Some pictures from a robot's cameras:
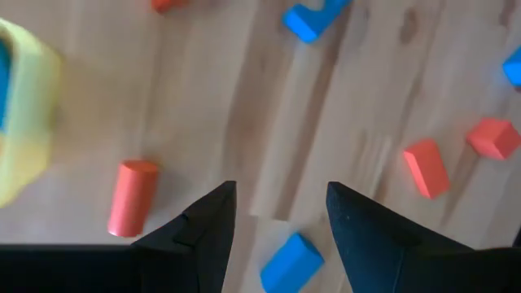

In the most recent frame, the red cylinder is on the left.
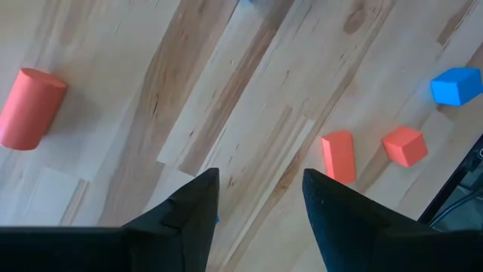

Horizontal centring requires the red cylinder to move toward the right.
